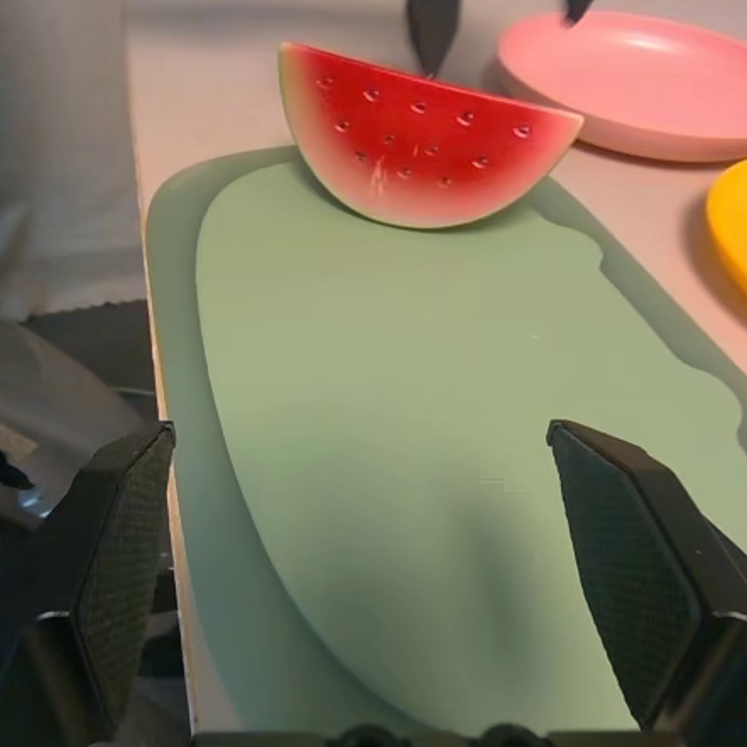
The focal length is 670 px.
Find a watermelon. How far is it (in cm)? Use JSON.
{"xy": [419, 152], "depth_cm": 29.7}
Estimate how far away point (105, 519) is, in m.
0.09
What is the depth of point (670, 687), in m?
0.08
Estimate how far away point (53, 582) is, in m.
0.08
